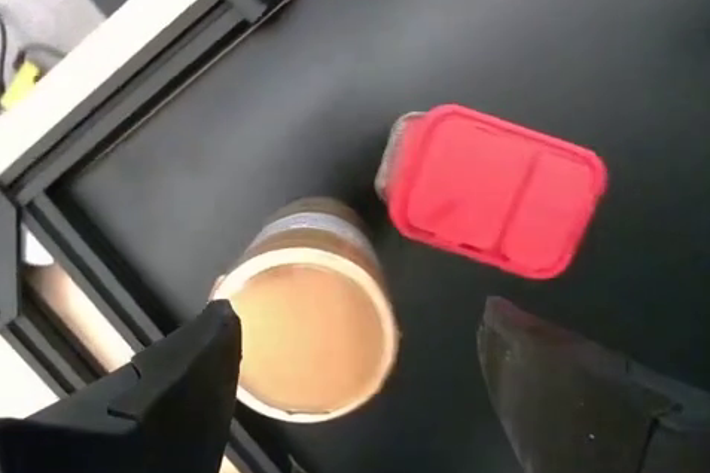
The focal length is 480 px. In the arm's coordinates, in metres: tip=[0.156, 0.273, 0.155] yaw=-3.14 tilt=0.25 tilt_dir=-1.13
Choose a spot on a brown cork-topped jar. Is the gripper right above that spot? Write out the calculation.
Brown cork-topped jar: pixel (310, 326)
Going straight down, the gripper lands at: (361, 286)
Gap right in the image ~ -0.016 m
Gap up in the image ~ -0.014 m
Image right, in the arm's axes = (cos(yaw), sin(yaw)) = (cos(-3.14), sin(-3.14)) = (-1.000, -0.002)
Image up, in the arm's axes = (-sin(yaw), cos(yaw)) = (0.002, -1.000)
Move = gap right * image right + gap up * image up = -0.016 * (-1.000, -0.002) + (-0.014) * (0.002, -1.000) = (0.016, 0.014) m
Target = tip + move = (0.156, 0.273) + (0.016, 0.014) = (0.172, 0.287) m
Distance to move = sqrt(0.016**2 + 0.014**2) = 0.021 m
Lined up (within 0.02 m)? 0.021 >= 0.02, so no
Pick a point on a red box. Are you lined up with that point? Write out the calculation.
Red box: pixel (496, 192)
Going straight down, the gripper lands at: (361, 286)
Gap right in the image ~ 0.048 m
Gap up in the image ~ 0.028 m
Image right, in the arm's axes = (cos(yaw), sin(yaw)) = (cos(-3.14), sin(-3.14)) = (-1.000, -0.002)
Image up, in the arm's axes = (-sin(yaw), cos(yaw)) = (0.002, -1.000)
Move = gap right * image right + gap up * image up = 0.048 * (-1.000, -0.002) + 0.028 * (0.002, -1.000) = (-0.048, -0.028) m
Target = tip + move = (0.156, 0.273) + (-0.048, -0.028) = (0.108, 0.245) m
Distance to move = sqrt((-0.048)**2 + (-0.028)**2) = 0.056 m
Lined up (within 0.02 m)? 0.056 >= 0.02, so no
